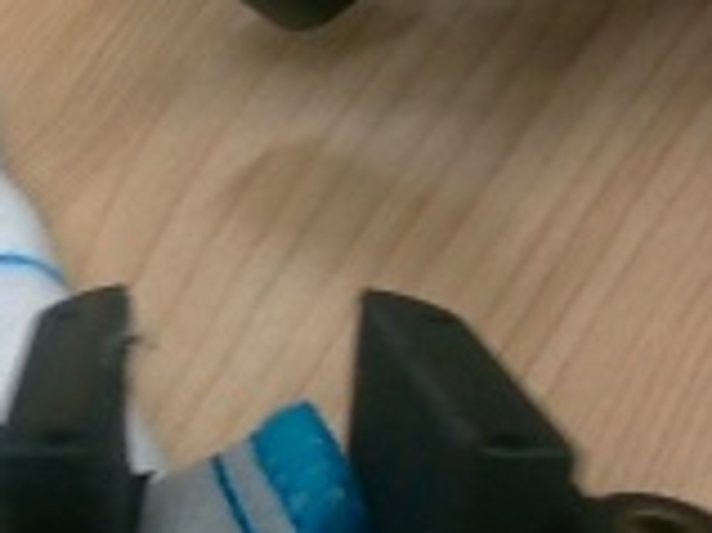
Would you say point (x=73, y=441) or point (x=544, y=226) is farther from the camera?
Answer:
point (x=544, y=226)
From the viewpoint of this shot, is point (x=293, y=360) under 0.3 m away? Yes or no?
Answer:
yes
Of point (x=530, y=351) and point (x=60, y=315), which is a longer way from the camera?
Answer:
point (x=530, y=351)
